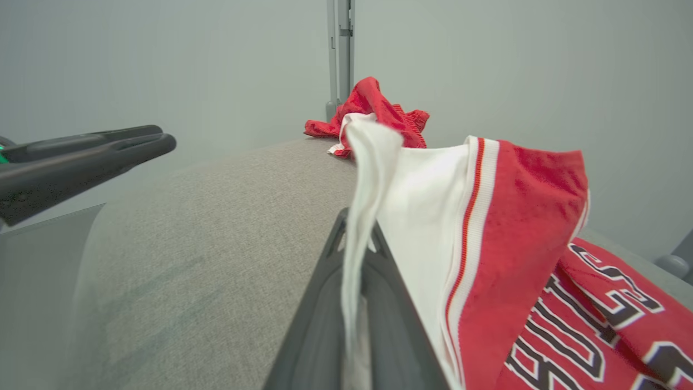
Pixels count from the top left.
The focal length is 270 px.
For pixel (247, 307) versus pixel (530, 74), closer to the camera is pixel (247, 307).
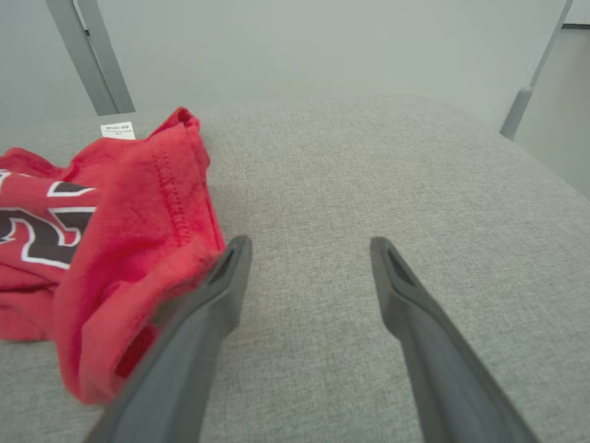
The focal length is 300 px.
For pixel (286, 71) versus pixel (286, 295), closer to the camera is pixel (286, 295).
